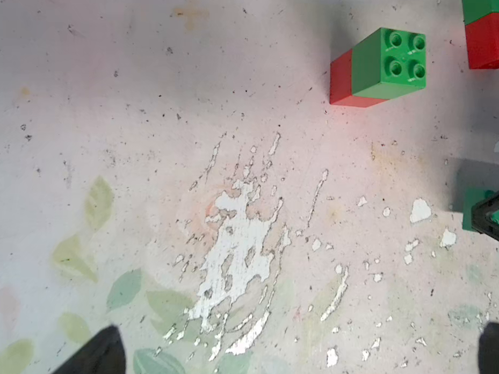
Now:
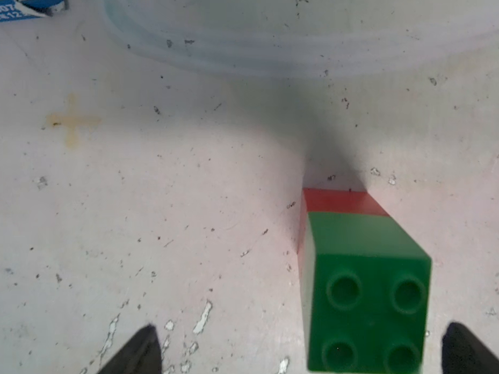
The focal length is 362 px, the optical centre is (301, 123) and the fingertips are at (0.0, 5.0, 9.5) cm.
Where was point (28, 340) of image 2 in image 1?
[154, 162]
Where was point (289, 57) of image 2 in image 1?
out of view
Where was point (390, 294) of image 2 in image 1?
[413, 43]
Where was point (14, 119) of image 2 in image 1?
[150, 8]
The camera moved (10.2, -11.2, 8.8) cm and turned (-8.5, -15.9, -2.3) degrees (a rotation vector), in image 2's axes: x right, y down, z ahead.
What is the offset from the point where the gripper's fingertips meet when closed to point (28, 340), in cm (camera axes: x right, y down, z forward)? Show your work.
In image 1: (154, 162)
Lens distortion: small
Corrected for the turn = (154, 162) rotated by (8.5, 15.9, 2.3) degrees = (262, 103)
Parallax in y = 103 − 340 = -237 px
Pixels from centre = 103 − 123 = -20 px
Depth = (focal length × move down − pixels from centre × move ahead) ÷ parallax = (362 × (-11.2) − (-20) × 8.8) ÷ (-237) = (-4054.4 − (-176)) ÷ (-237) = -3878.4 ÷ (-237) = 16.4 cm
Right of the camera ≈ -12.4 cm
Down from the camera ≈ 9.2 cm
Offset = (right, down, depth) − fingertips = (-12.4, 9.2, 16.4) − (0.0, 5.0, 9.5) = (-12.4, 4.2, 6.9) cm
Is that point where the fingertips would close? no
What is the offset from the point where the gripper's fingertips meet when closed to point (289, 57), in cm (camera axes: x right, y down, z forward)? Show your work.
In image 1: out of view, so can't triangulate
Depth ≈ 16.7 cm
Right of the camera ≈ -0.5 cm
Down from the camera ≈ -2.9 cm
Offset = (right, down, depth) − fingertips = (-0.5, -2.9, 16.7) − (0.0, 5.0, 9.5) = (-0.5, -7.9, 7.2) cm
Is that point where the fingertips would close? no
